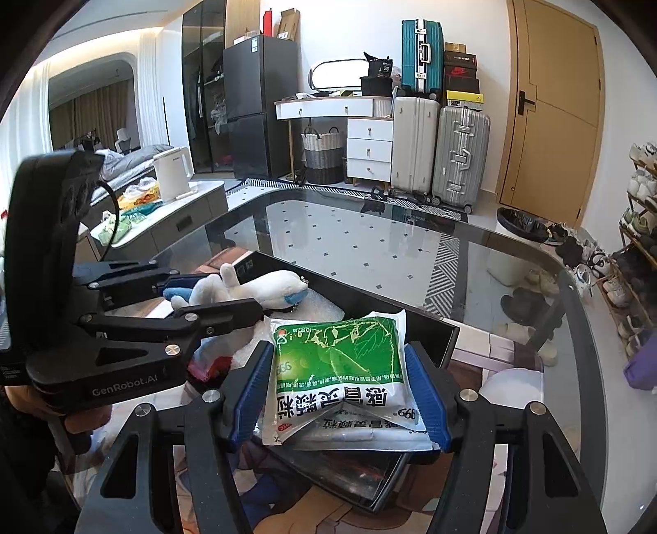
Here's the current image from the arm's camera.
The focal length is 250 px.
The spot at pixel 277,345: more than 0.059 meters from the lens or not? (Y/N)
Y.
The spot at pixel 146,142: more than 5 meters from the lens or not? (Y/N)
N.
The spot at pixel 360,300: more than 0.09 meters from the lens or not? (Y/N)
Y.
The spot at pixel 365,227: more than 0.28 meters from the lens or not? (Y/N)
Y.
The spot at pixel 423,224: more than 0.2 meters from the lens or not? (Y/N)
Y.
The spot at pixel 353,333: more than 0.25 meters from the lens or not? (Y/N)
N.
